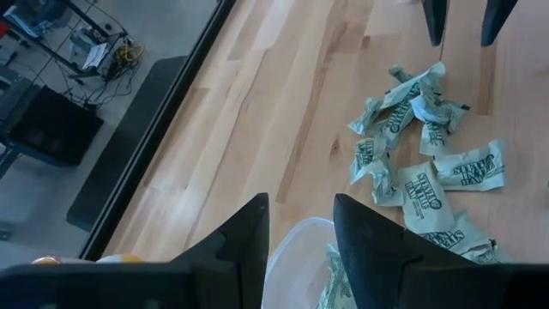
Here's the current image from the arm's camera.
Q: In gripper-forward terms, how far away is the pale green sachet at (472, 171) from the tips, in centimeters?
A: About 9.4 cm.
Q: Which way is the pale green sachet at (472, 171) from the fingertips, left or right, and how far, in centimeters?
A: 13.6 cm to the right, approximately.
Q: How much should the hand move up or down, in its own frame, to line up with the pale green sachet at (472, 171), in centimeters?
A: Go 2.5 cm down.
